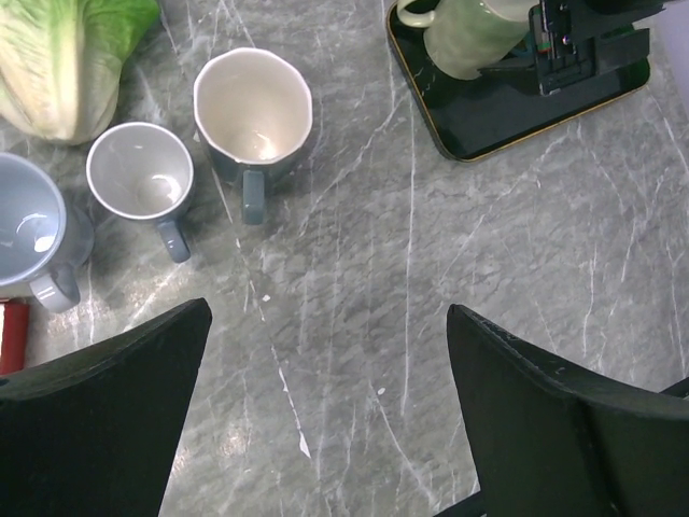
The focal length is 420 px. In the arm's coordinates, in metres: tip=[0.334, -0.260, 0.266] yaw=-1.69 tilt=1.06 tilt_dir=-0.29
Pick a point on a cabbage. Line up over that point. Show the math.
Cabbage: at (65, 55)
Where the gripper would land: (261, 319)
Offset right in the picture ≈ -0.149 m
Offset up in the picture ≈ 0.179 m
Picture right, in the arm's axes = (cos(yaw), sin(yaw)) = (cos(-1.69), sin(-1.69)) = (-0.119, -0.993)
Picture up, in the arm's axes = (-sin(yaw), cos(yaw)) = (0.993, -0.119)
Move = offset right × picture right + offset up × picture up = -0.149 × (-0.119, -0.993) + 0.179 × (0.993, -0.119) = (0.195, 0.127) m
Goal = tip + move = (0.334, -0.260) + (0.195, 0.127) = (0.529, -0.133) m
Length of the move = √(0.195² + 0.127²) = 0.233 m
Lined up to begin with (within 0.02 m)? 0.233 ≥ 0.02, so no
